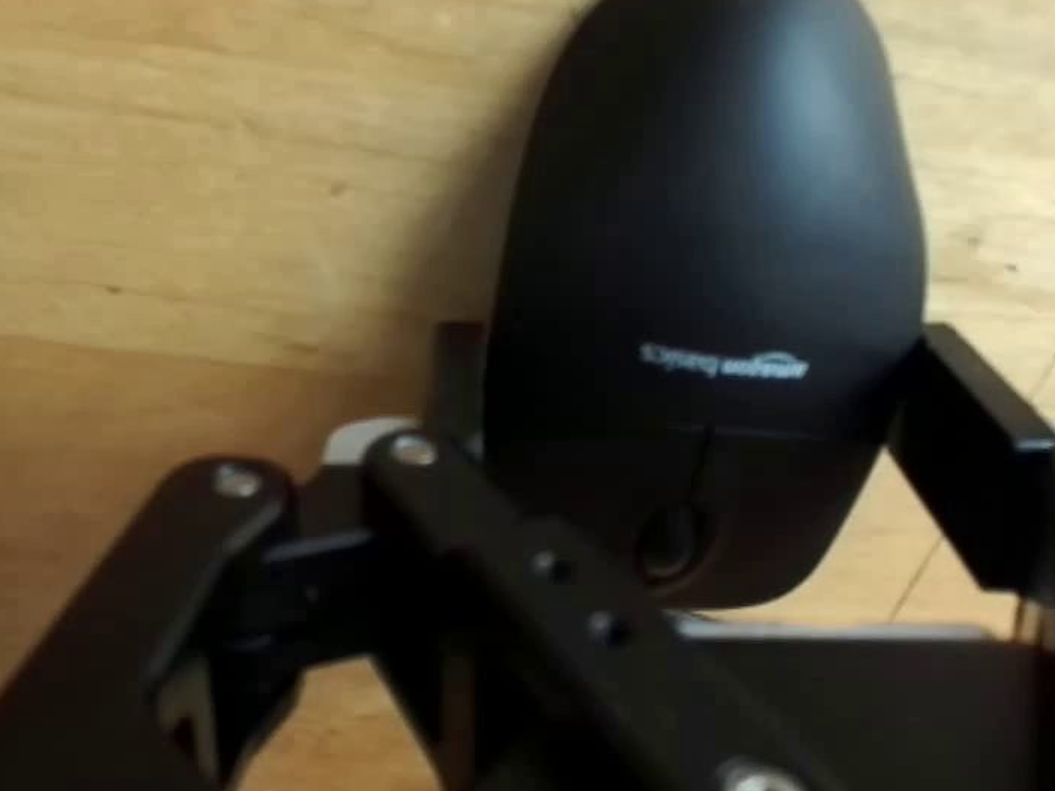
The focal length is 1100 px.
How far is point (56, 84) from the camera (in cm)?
16.2
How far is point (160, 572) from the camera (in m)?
0.100
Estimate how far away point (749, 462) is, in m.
0.149
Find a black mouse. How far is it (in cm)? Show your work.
Position in the image: (705, 330)
Opposite edges: (509, 232), (923, 307)
Size in the image = sqrt((923 - 509)**2 + (307 - 232)**2) = 421 px
True size ~ 5.6 cm
Distance from the camera = focal length * true size / size in the image = 1100 * 5.6 / 421 = 14.6 cm
